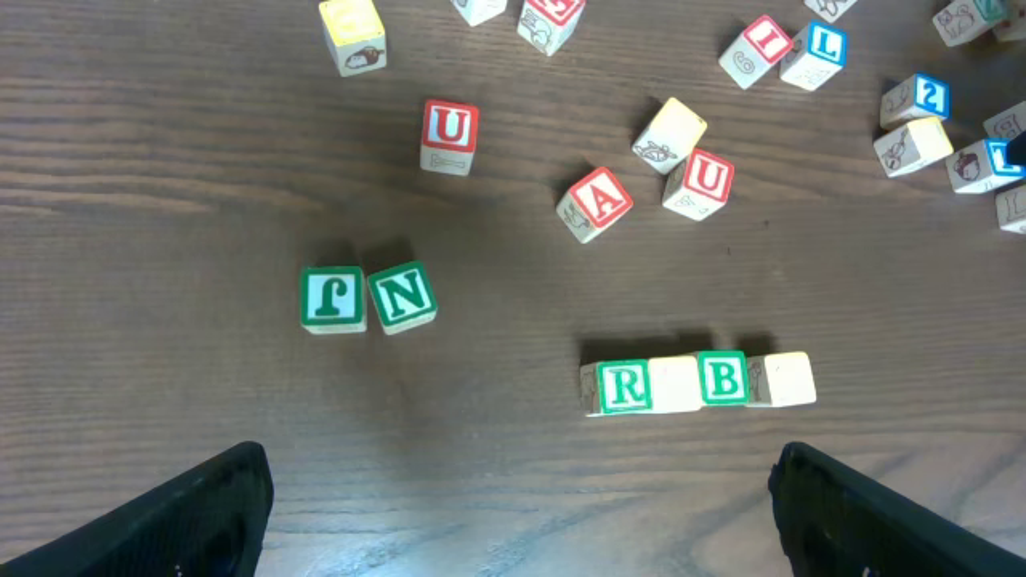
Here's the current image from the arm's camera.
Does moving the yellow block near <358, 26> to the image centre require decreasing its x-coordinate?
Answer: no
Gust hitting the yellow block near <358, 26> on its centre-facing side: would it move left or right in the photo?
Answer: left
